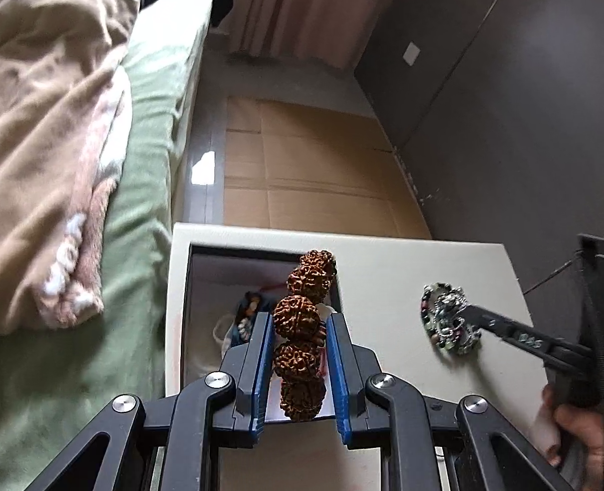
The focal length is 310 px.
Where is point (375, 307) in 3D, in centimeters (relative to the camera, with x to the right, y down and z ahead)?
(7.0, 5.9, 28.6)

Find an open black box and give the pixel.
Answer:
(196, 295)

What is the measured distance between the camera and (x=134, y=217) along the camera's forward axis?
0.265m

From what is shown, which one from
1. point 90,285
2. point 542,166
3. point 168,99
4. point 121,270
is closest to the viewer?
point 90,285

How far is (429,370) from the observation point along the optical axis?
26.6 centimetres

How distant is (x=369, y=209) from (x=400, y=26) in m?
0.920

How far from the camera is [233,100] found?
1.122 meters

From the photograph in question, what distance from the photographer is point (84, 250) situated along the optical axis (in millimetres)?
210

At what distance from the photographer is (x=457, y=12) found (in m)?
0.778

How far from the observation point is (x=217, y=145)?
0.964 m

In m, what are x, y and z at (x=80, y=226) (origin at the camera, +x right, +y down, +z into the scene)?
(-0.185, -0.015, 0.209)

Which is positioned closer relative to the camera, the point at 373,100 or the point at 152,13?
the point at 152,13

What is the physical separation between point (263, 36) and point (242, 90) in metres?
0.332

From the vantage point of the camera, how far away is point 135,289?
0.233 meters

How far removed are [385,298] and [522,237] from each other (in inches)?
24.77

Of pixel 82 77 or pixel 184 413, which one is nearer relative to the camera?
pixel 184 413

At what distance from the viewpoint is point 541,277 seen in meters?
0.605

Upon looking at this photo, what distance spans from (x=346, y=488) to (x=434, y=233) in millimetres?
959
